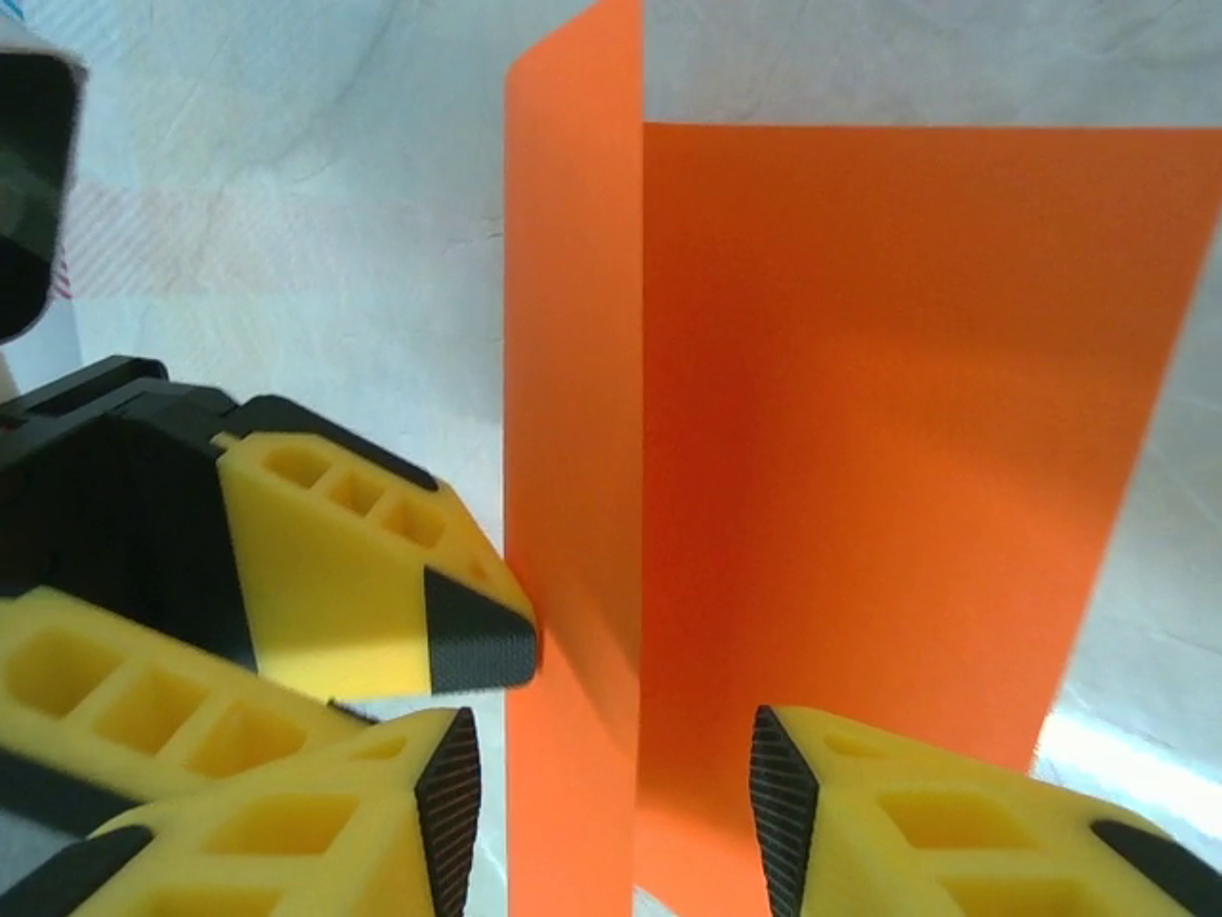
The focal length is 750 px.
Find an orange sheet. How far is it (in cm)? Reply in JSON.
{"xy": [833, 373], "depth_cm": 13.6}
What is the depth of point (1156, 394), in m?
0.10
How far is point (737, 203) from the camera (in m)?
0.14
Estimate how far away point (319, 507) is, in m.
0.13
